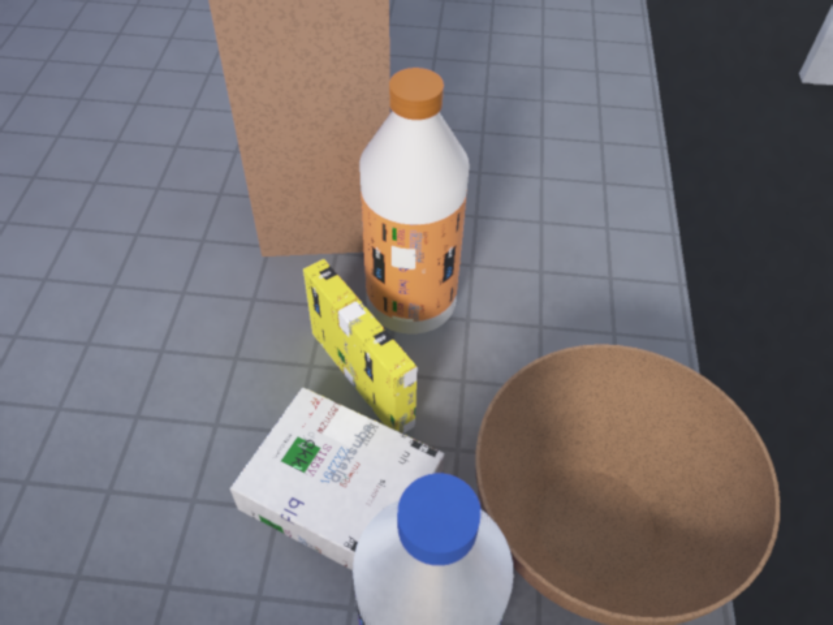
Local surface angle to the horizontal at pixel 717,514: 58°
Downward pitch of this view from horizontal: 52°
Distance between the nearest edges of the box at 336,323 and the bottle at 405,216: 2.8 cm
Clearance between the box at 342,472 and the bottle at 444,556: 0.8 cm
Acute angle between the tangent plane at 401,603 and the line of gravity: 29°
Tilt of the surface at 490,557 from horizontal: 62°
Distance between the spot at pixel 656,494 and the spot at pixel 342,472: 19.1 cm
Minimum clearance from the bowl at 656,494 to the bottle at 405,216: 9.8 cm
